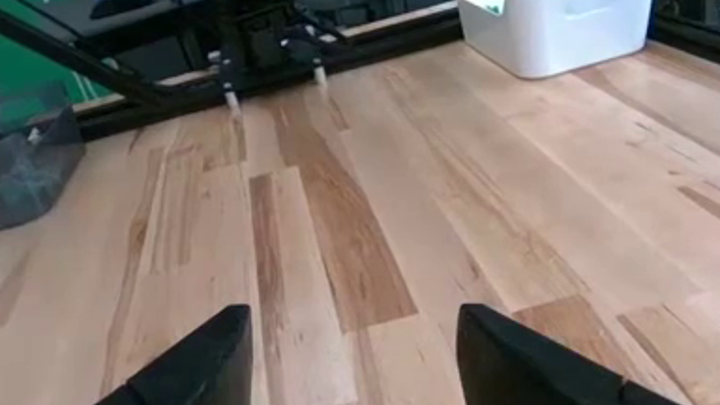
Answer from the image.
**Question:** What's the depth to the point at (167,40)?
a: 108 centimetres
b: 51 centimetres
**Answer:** a

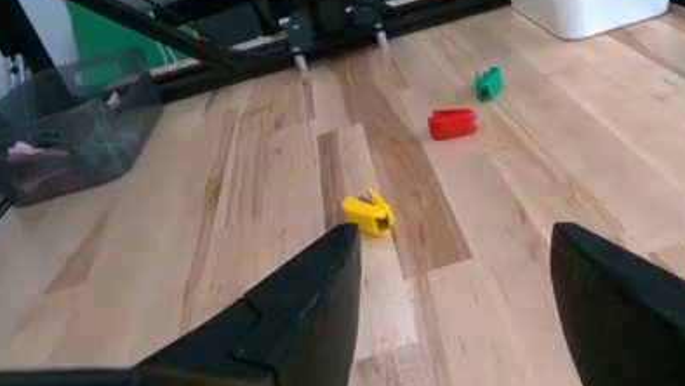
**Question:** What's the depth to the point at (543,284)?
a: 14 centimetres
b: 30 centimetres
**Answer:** b

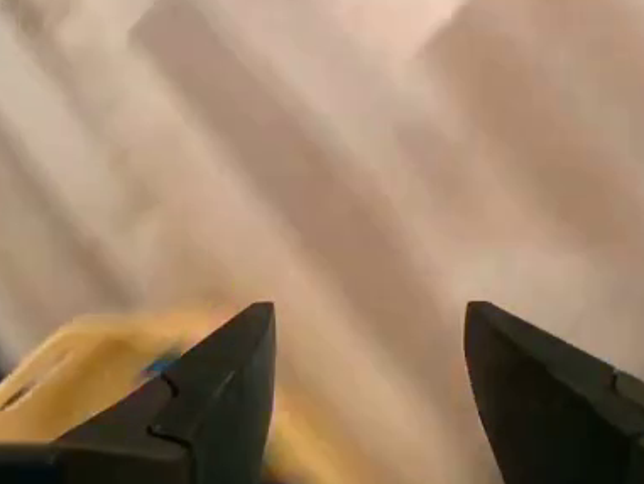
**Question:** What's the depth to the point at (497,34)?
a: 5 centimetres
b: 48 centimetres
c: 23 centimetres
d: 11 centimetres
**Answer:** c

